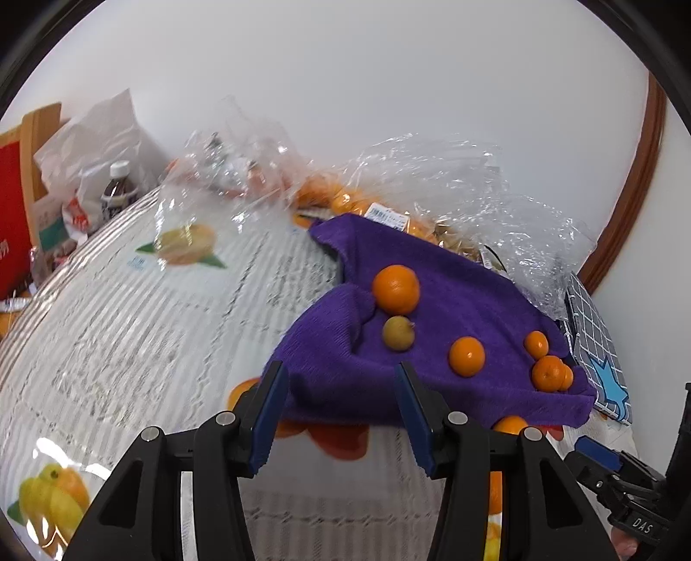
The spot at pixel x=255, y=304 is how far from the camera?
191 mm
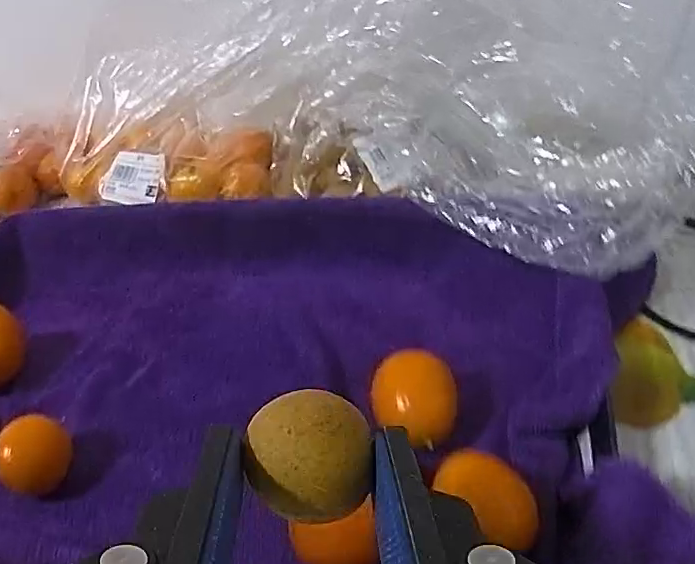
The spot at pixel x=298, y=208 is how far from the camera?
310 mm
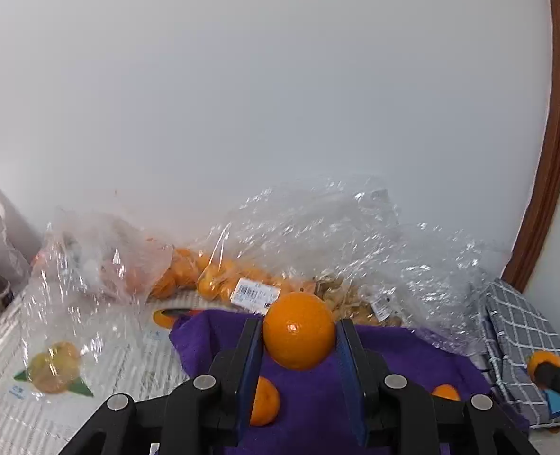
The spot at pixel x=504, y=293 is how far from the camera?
417 mm
